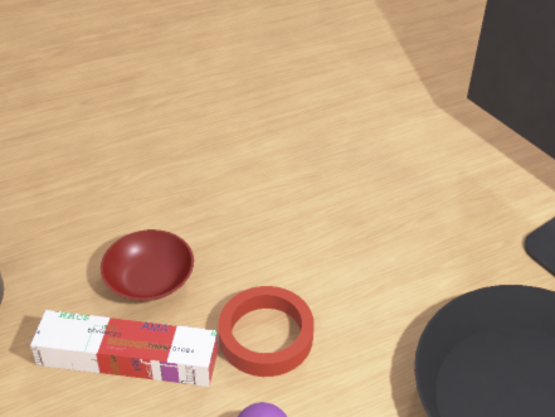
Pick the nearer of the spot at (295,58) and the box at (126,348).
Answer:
The box at (126,348)
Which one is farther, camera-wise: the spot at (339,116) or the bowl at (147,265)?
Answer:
The spot at (339,116)
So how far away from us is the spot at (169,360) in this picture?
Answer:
33.8 in
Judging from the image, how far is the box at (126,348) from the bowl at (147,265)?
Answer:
5.6 in
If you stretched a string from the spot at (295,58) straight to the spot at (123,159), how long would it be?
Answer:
12.8 in
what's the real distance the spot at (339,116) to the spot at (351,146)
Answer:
2.6 in
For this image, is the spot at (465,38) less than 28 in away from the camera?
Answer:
No
